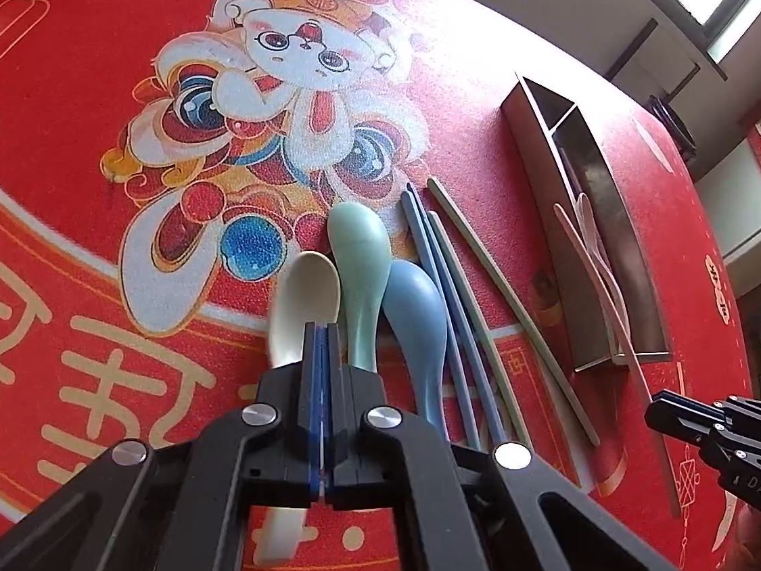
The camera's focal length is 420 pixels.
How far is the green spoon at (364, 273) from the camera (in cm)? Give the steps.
Physical span ≈ 7.8 cm
Endpoints: (353, 201), (375, 340)
Span in the image = √((375 − 353)² + (340 − 201)²) = 141 px
Distance from the camera = focal length × physical span ÷ span in the image = 420 × 7.8 ÷ 141 = 23.2 cm
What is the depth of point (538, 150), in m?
0.314
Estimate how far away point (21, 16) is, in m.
0.258
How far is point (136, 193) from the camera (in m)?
0.213
